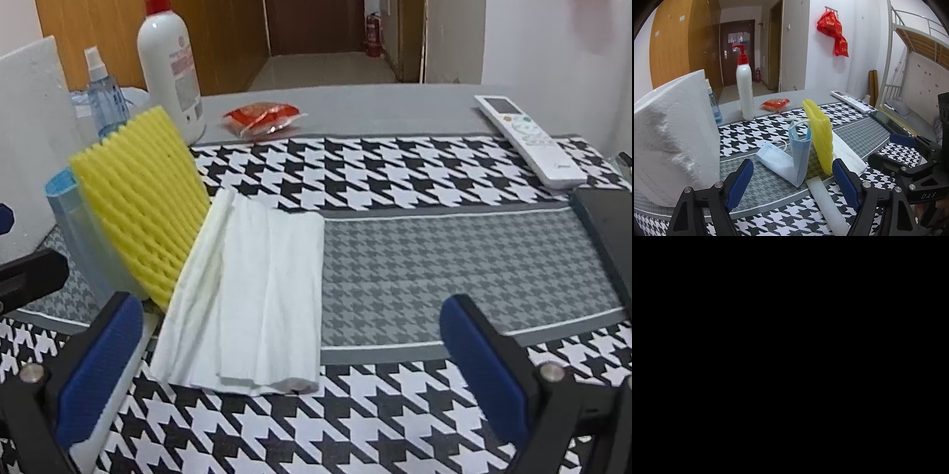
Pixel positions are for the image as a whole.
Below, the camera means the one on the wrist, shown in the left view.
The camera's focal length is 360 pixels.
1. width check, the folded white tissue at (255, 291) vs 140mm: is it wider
No
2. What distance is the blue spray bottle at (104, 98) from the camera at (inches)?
Relative to the camera, the blue spray bottle at (104, 98) sits at a depth of 15.1in.
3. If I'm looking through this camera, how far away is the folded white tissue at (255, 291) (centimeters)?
From the viewpoint of this photo, the folded white tissue at (255, 291) is 18.7cm away.
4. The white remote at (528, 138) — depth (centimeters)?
Measured from the camera, the white remote at (528, 138) is 28.8cm away.
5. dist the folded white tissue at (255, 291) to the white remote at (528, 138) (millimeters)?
Taking depth into account, the folded white tissue at (255, 291) and the white remote at (528, 138) are 287mm apart.
